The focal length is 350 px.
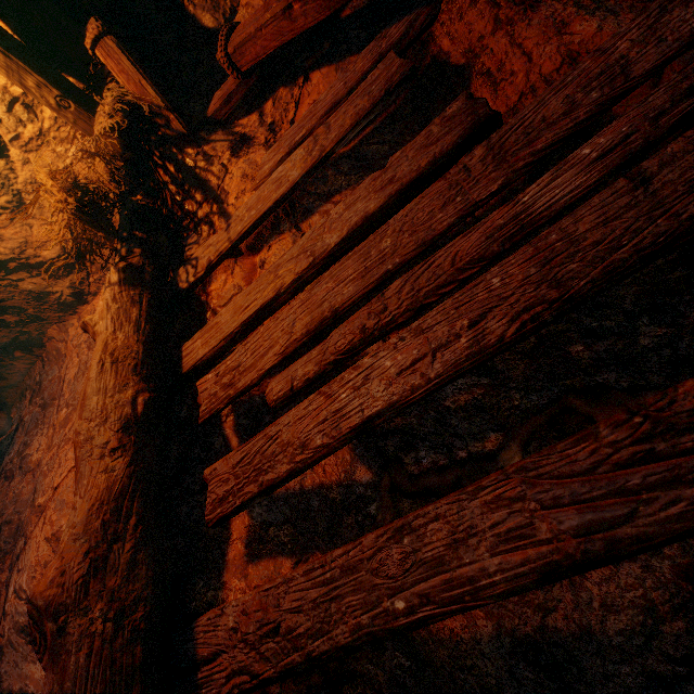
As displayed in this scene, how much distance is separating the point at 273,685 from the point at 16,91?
3.93m

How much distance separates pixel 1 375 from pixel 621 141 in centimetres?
637

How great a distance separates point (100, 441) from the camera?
5.05ft

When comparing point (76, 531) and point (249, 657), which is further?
point (76, 531)

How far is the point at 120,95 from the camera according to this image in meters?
2.54

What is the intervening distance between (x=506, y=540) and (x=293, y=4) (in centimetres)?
258

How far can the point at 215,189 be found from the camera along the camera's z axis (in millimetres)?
2352

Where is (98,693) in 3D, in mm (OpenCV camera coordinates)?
(-749, 1043, 1045)

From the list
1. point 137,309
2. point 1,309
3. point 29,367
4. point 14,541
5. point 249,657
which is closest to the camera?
point 249,657

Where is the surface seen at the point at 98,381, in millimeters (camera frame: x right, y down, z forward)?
(-1210, 166, 1688)

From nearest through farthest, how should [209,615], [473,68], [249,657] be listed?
[249,657]
[209,615]
[473,68]

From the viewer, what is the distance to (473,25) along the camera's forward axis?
1.70 m

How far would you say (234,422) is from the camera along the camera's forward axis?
72.7 inches

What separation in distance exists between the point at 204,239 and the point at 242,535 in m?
1.87

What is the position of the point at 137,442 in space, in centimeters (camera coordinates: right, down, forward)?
(-95, 43, 157)

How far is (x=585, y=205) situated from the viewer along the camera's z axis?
1004 mm

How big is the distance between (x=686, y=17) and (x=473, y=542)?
1.61 m

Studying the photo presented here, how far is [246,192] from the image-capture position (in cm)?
226

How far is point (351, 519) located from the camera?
139cm

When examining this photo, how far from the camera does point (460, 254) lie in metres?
1.19

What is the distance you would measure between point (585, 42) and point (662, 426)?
1597 millimetres

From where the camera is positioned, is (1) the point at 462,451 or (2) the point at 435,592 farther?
(1) the point at 462,451

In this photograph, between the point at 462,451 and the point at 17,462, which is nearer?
the point at 462,451
